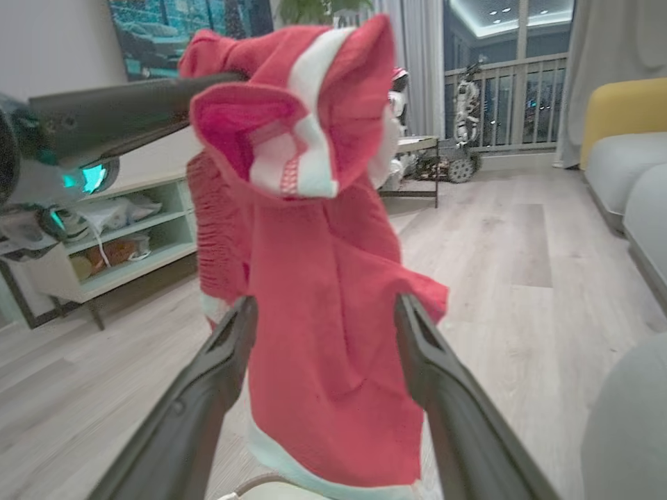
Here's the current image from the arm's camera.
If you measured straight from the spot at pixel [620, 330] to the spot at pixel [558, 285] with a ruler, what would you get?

about 1 foot

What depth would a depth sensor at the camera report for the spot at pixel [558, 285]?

about 4 feet

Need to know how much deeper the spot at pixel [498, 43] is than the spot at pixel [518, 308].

about 7 feet

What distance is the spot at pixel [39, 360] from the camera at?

about 4 feet

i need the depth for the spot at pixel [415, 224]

about 7 feet

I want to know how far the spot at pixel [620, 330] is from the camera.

about 3 feet

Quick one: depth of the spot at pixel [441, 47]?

about 11 feet

